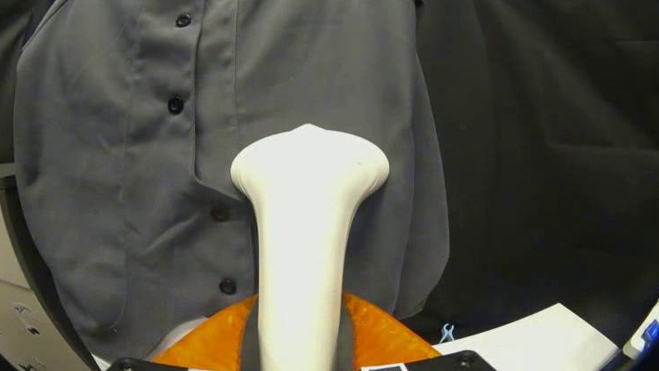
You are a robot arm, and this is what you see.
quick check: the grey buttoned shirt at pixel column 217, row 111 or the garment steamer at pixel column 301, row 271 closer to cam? The garment steamer
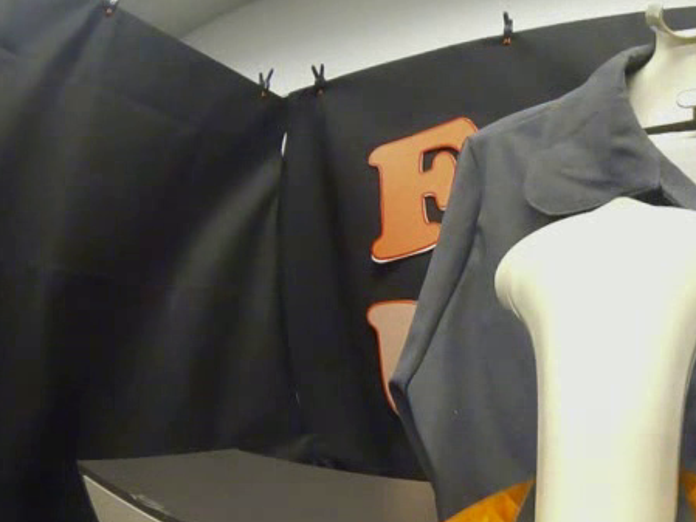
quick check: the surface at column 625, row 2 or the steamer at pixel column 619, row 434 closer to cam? The steamer at pixel column 619, row 434
